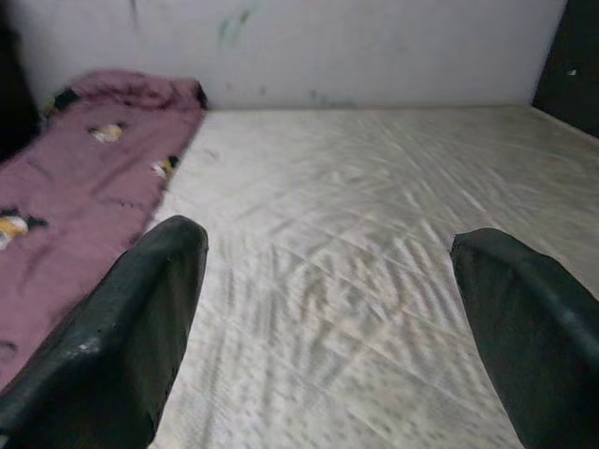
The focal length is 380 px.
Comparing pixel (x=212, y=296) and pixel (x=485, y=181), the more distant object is pixel (x=485, y=181).
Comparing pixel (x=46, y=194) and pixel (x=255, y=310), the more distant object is pixel (x=46, y=194).
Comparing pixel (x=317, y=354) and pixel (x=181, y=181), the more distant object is pixel (x=181, y=181).
